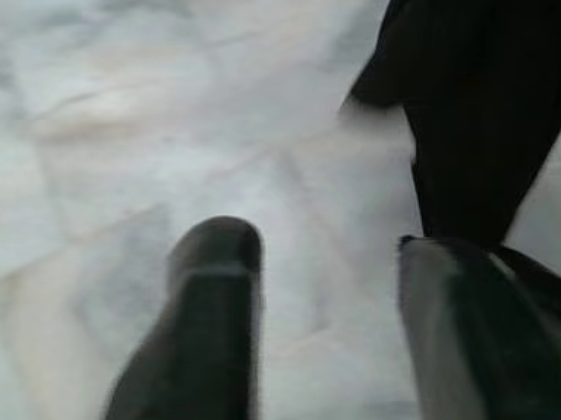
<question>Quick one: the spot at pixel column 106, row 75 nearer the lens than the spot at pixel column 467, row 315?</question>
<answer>No.</answer>
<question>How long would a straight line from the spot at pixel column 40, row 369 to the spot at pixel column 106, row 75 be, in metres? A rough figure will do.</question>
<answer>0.42 m.</answer>
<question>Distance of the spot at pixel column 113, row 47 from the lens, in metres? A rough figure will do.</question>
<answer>0.88 m.</answer>
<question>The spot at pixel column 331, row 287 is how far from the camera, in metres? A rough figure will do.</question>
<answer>0.75 m.</answer>
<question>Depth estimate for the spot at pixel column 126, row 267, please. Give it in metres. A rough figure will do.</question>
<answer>0.78 m.</answer>
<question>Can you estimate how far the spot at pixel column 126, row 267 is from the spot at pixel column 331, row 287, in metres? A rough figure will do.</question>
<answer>0.27 m.</answer>
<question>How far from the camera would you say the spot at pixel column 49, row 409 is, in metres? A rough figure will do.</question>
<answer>0.73 m.</answer>
